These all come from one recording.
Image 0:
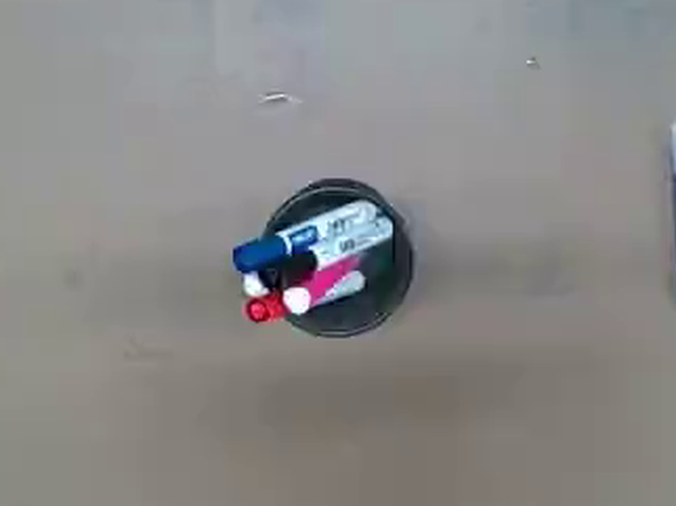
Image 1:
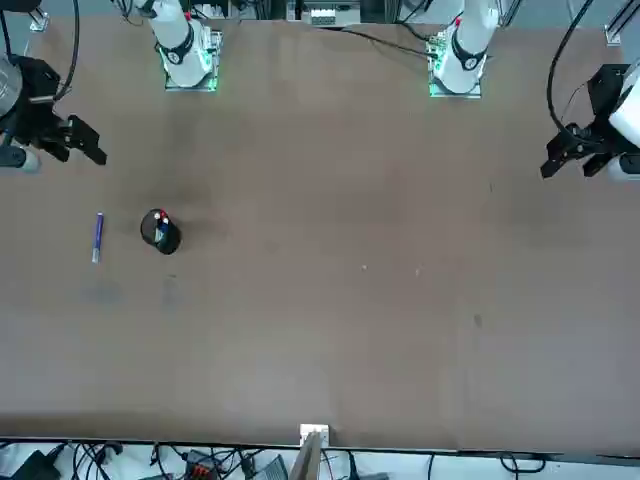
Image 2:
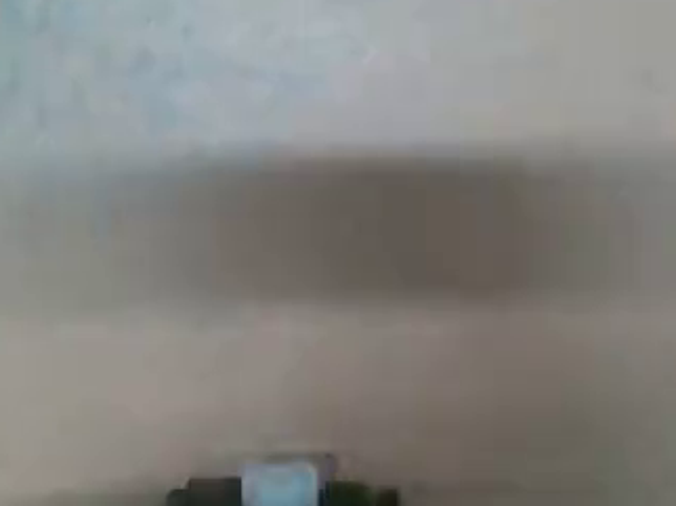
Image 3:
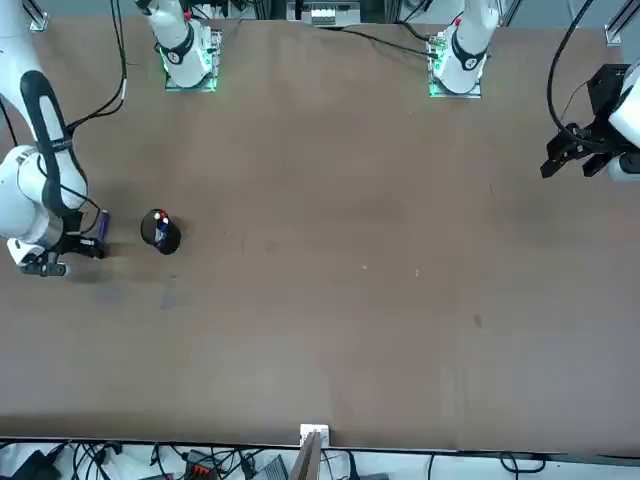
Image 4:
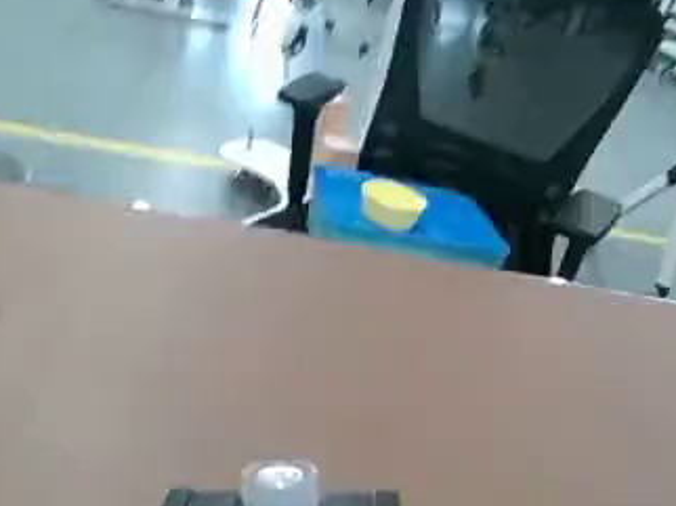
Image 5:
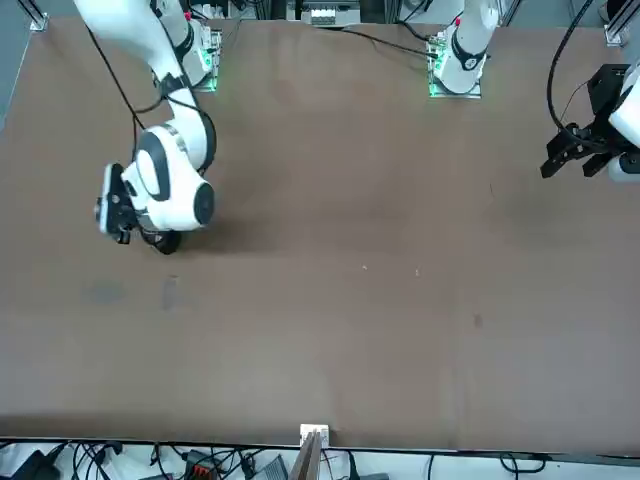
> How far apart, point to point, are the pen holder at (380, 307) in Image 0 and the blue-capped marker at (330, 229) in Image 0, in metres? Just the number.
0.089
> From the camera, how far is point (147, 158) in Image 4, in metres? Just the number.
2.737
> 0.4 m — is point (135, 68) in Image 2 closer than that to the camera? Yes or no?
yes
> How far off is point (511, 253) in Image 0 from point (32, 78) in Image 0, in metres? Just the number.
0.349
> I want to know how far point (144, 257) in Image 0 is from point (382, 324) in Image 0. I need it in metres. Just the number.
0.176
